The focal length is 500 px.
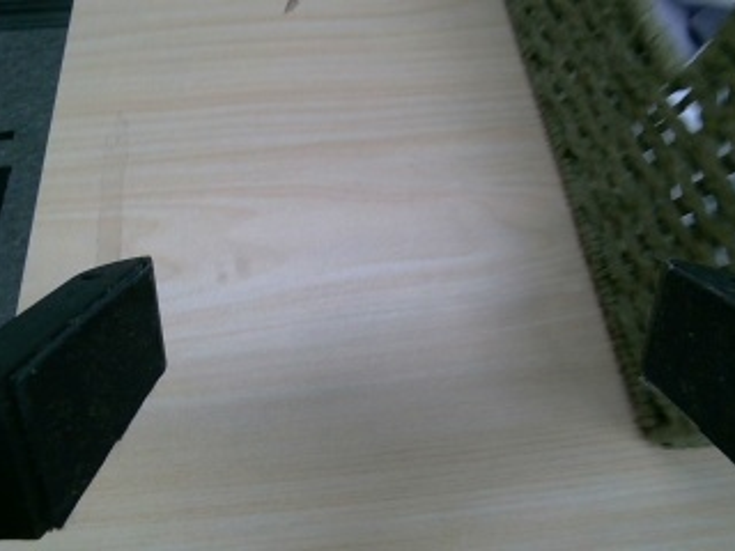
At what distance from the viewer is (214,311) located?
0.183 m

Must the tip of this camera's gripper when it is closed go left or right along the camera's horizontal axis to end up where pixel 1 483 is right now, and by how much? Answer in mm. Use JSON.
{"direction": "left", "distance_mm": 52}

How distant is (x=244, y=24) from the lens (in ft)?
0.804

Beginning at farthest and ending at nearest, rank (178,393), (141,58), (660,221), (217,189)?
(141,58) → (217,189) → (178,393) → (660,221)

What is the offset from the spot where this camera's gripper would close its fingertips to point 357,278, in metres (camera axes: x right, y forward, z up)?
(-0.014, 0.077, 0.001)

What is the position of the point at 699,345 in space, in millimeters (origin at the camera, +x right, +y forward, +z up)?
(52, 78, -11)

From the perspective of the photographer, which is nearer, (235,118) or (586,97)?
(586,97)

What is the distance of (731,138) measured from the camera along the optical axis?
4.68 inches

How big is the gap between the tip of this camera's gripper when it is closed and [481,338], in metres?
0.077

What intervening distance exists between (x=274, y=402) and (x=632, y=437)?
121 millimetres

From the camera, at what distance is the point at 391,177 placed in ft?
0.681

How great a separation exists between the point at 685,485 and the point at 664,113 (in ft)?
0.384

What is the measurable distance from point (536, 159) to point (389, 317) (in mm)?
96

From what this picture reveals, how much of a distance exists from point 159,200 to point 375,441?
12.8cm

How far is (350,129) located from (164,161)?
8.0 cm

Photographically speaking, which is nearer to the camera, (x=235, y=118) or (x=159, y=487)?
(x=159, y=487)

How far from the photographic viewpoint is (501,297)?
186 millimetres

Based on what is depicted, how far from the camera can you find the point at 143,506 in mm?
156

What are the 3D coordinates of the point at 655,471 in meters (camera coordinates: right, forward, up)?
(0.094, 0.161, -0.064)

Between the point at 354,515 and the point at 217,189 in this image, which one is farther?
the point at 217,189

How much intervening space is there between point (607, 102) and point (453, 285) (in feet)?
0.270

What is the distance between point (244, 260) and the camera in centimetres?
19.1

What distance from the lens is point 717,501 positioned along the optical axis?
6.21 inches

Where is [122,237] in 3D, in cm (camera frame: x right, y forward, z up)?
(-9.6, 19.5, 1.5)

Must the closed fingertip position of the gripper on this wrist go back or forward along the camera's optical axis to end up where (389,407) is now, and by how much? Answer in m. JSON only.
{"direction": "forward", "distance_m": 0.058}

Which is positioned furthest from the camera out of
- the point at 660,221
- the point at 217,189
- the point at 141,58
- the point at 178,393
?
the point at 141,58

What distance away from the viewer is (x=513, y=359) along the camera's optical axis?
0.176m
